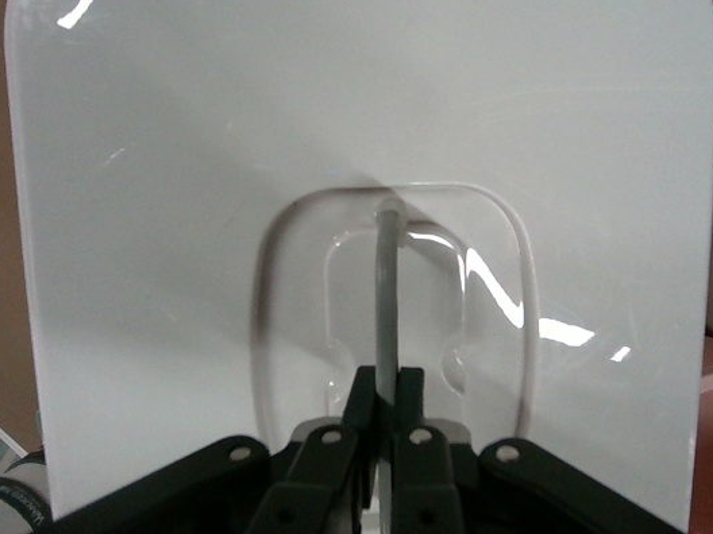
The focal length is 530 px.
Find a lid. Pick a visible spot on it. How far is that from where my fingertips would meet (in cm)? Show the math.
Where the fingertips would meet: at (388, 415), depth ~ 16.4 cm
Lid: at (188, 105), depth ~ 16.4 cm
Forward = object depth - fingertip depth = 16.4 - 16.4 = 0.0 cm
Right of the fingertips ~ -6.3 cm
Down from the fingertips ~ -9.7 cm
Straight-line distance = sqrt(forward**2 + right**2 + down**2) = sqrt(0.0**2 + (-6.3)**2 + (-9.7)**2) = 11.6 cm
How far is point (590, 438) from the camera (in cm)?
18.7
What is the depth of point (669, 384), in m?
0.18
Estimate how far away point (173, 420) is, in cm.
18.0
